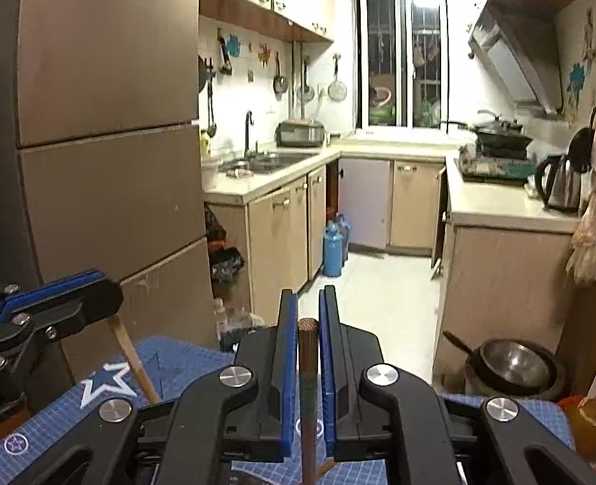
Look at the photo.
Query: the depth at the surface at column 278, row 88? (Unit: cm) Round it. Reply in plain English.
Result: Estimated at 294 cm.
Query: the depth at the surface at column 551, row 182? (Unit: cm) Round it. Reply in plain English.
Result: Estimated at 125 cm.
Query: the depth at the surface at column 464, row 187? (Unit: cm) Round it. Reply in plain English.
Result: Estimated at 159 cm.
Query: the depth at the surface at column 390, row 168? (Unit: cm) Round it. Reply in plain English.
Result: Estimated at 271 cm.
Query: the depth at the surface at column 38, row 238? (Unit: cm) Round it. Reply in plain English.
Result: Estimated at 67 cm.
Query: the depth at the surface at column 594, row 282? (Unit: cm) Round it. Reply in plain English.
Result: Estimated at 104 cm.
